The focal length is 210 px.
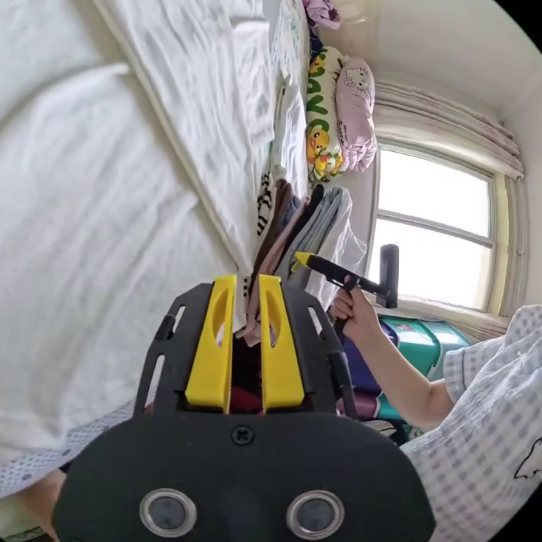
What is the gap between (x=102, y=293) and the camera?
9.2 centimetres

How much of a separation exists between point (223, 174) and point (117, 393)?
0.725ft

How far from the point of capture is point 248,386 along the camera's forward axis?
36.31 inches

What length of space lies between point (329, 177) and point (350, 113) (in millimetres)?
477

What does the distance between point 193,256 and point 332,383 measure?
156mm

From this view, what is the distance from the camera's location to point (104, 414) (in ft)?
0.291

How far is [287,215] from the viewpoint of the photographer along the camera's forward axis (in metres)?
0.407

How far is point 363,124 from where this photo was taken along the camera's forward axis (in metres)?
0.788

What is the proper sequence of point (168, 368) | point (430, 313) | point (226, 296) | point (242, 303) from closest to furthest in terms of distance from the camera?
point (168, 368) → point (226, 296) → point (242, 303) → point (430, 313)

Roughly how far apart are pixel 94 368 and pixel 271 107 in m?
0.477

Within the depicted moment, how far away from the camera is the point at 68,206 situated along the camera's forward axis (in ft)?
0.208

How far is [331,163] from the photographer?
3.241 feet

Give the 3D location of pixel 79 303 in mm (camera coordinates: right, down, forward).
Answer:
(-98, 17, 77)

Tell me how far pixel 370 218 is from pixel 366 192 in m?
0.176

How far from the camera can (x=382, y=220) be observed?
1444 mm

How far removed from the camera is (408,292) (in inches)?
56.57

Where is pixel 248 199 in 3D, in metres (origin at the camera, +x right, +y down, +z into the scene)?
(-0.031, -0.105, 0.292)

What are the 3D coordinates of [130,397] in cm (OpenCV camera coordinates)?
(-10.3, 9.5, 11.5)

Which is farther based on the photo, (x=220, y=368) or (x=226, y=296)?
(x=226, y=296)

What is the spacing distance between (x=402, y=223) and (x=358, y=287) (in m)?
1.427

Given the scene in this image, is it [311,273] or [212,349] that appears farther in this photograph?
[311,273]

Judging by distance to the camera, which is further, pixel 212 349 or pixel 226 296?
pixel 226 296

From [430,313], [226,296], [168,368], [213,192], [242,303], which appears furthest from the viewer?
[430,313]
